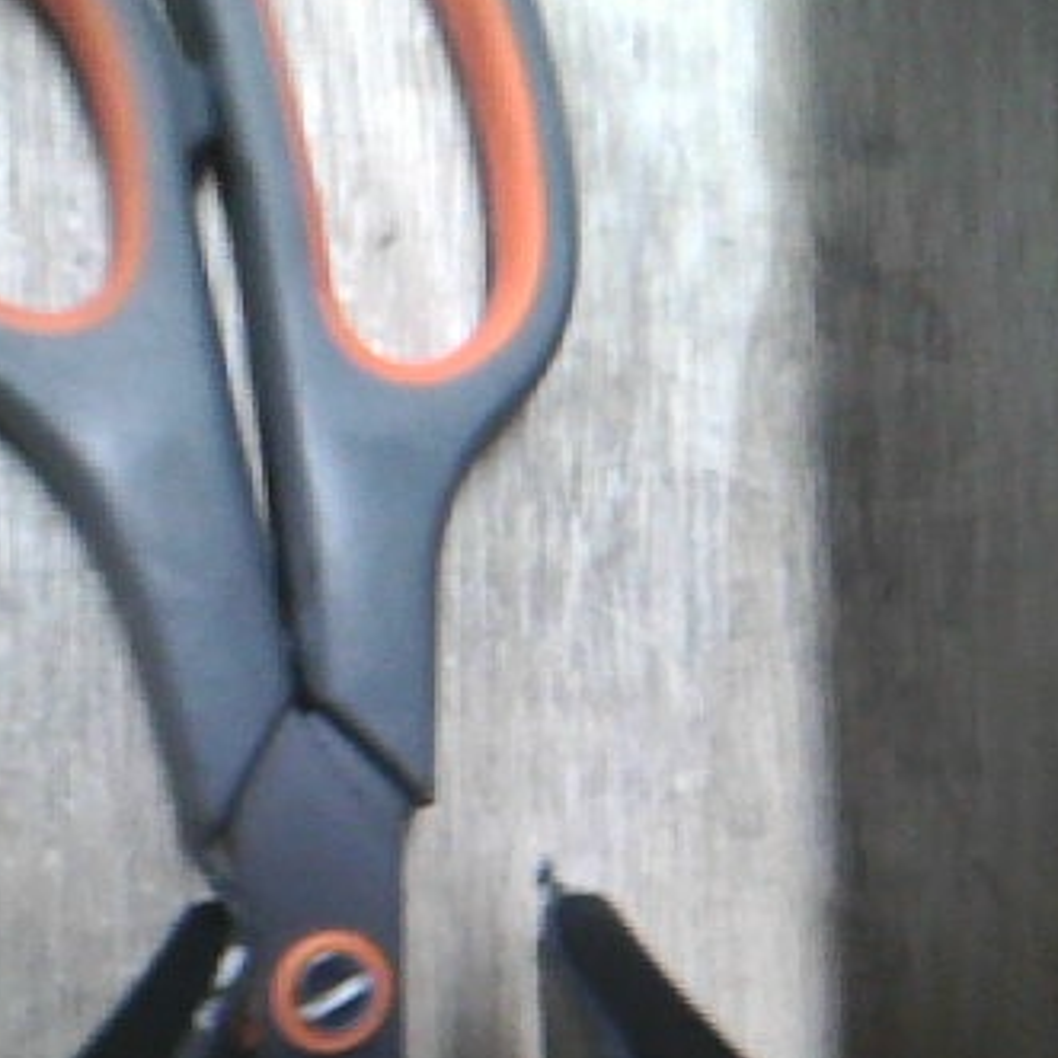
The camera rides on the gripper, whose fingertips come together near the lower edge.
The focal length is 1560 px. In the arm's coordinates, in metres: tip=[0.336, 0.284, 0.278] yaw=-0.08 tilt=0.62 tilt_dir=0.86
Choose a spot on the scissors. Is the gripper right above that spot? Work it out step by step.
Scissors: pixel (295, 656)
Spot straight below the gripper: (337, 984)
Offset right in the image ≈ -0.002 m
Offset up in the image ≈ 0.029 m
Image right, in the arm's axes = (cos(yaw), sin(yaw)) = (cos(-0.08), sin(-0.08)) = (0.997, -0.080)
Image up, in the arm's axes = (-sin(yaw), cos(yaw)) = (0.080, 0.997)
Move = offset right × image right + offset up × image up = -0.002 × (0.997, -0.080) + 0.029 × (0.080, 0.997) = (0.000, 0.029) m
Goal = tip + move = (0.336, 0.284) + (0.000, 0.029) = (0.336, 0.313) m
Length of the move = √(0.000² + 0.029²) = 0.029 m
Lined up (within 0.02 m)? 0.029 ≥ 0.02, so no
